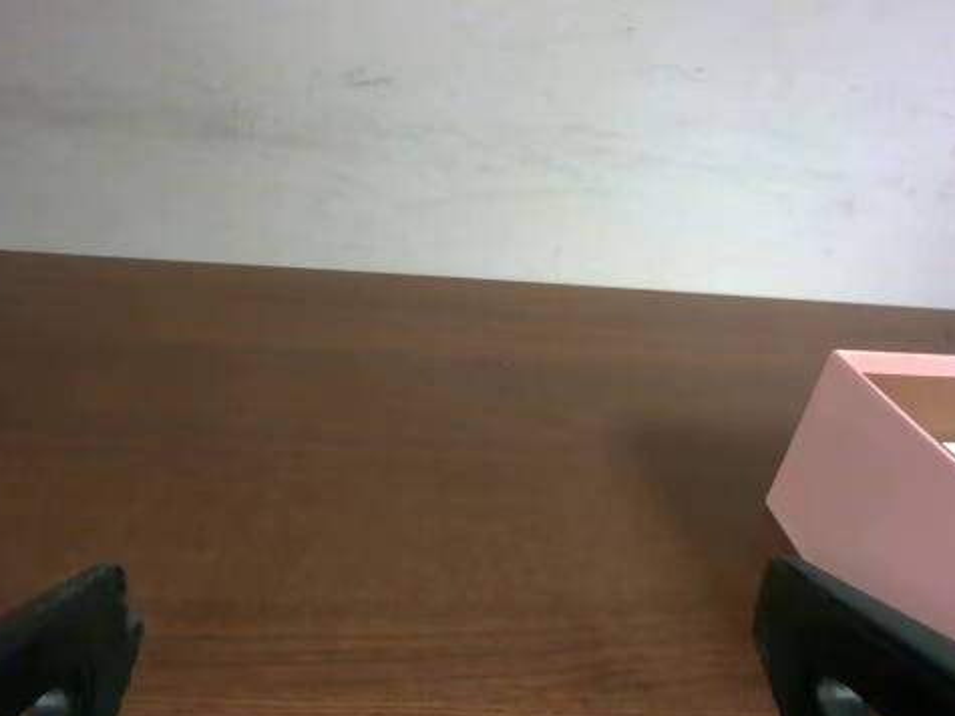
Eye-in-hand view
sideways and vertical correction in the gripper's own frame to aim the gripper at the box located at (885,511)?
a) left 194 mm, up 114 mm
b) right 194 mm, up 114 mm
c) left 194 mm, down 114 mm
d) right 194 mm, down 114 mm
d
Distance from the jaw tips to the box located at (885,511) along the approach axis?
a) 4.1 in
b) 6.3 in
b
